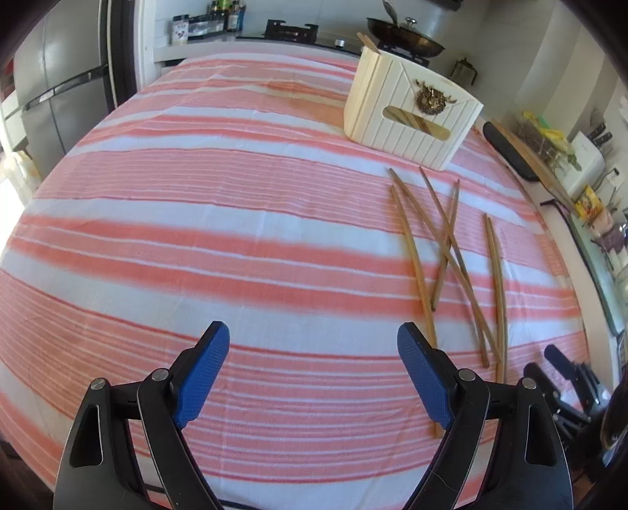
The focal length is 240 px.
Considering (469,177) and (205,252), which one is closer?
(205,252)

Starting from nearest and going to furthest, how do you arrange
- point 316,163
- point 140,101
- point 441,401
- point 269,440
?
point 441,401
point 269,440
point 316,163
point 140,101

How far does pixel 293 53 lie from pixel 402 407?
746 mm

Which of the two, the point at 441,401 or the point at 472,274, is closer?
the point at 441,401

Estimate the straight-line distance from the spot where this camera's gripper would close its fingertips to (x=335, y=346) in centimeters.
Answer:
2.7

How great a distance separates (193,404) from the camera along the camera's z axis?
2.59 inches

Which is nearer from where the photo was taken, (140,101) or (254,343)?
(254,343)

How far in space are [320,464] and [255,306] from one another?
10.6 cm

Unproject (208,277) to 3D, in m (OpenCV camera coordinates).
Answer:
(-0.069, 0.012, 0.150)

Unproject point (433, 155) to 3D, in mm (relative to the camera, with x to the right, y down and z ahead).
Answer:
(165, -142, 278)

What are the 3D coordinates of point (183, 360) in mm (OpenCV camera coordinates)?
(-49, 38, 77)

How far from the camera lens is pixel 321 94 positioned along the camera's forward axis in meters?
0.363

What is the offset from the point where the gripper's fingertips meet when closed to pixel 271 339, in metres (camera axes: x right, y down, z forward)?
(-0.024, 0.013, 0.007)

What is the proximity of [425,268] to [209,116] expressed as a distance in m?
0.314

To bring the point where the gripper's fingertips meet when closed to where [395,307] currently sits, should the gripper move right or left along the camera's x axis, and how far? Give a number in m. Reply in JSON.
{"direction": "right", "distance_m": 0.061}

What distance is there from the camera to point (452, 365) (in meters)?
0.074

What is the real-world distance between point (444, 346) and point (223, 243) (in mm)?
182

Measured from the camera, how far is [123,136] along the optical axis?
8.58 inches

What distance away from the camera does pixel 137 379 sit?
0.338 ft

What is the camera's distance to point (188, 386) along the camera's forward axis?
67 millimetres

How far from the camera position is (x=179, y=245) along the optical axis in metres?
0.158

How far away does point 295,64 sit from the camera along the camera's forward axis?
46.8 cm

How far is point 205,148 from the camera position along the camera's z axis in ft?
0.729

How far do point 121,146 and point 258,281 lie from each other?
0.261 metres

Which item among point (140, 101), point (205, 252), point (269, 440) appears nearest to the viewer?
point (269, 440)

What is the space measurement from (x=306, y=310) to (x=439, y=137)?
10.80 inches

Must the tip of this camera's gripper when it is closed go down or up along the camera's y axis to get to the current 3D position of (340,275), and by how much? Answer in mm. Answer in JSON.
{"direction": "up", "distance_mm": 24}
